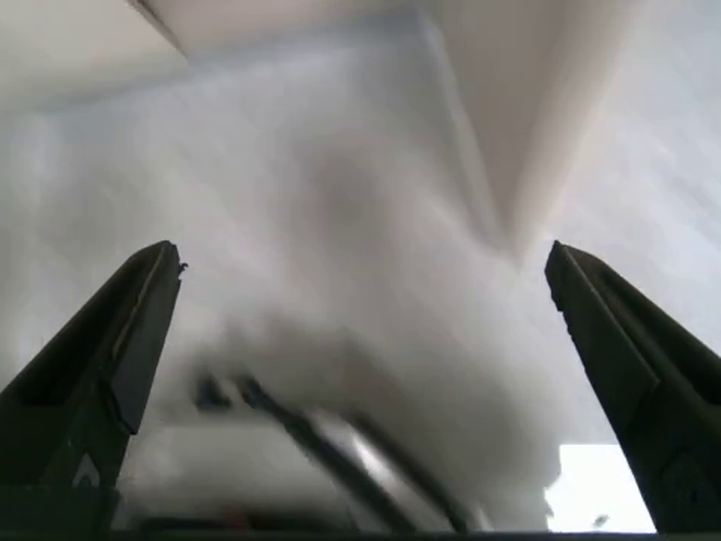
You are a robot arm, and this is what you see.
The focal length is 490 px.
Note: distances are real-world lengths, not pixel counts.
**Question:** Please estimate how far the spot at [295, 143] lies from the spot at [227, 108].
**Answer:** Roughly 15.6 centimeters

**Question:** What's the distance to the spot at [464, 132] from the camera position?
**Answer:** Roughly 75.3 centimeters

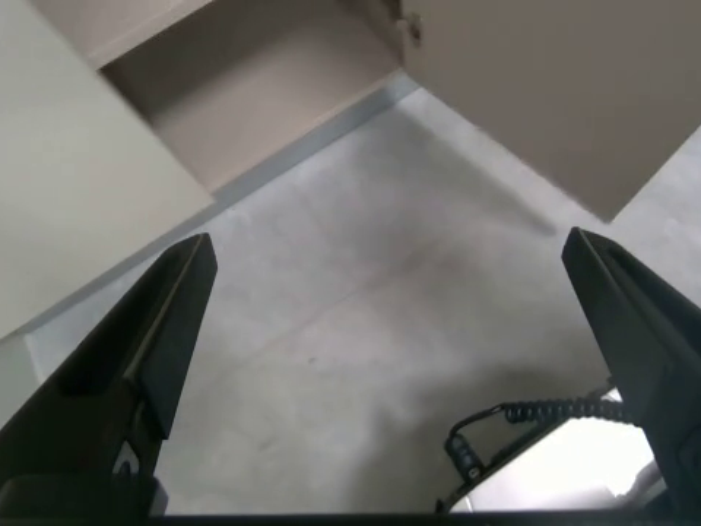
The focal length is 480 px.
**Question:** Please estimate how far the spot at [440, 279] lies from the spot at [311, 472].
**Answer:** Roughly 36.8 centimeters

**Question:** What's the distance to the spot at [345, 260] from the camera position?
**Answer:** Roughly 83.9 centimeters

